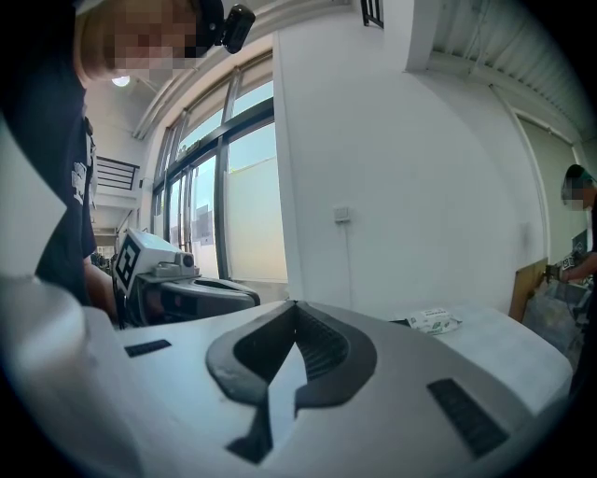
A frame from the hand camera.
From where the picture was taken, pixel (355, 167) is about 0.752m away.
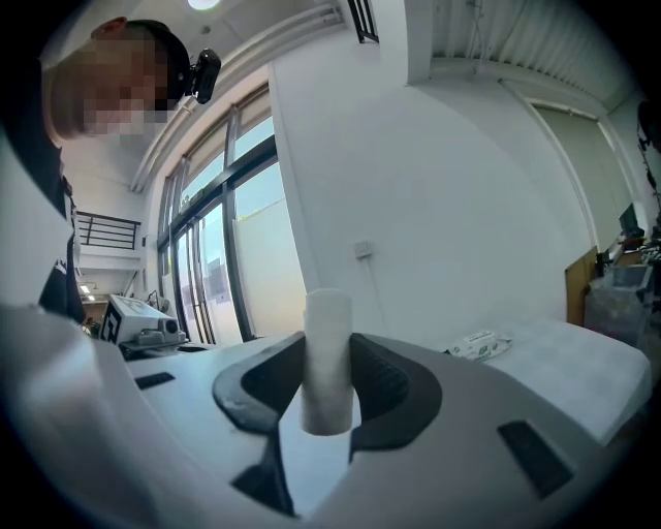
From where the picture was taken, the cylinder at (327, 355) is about 0.095m away.
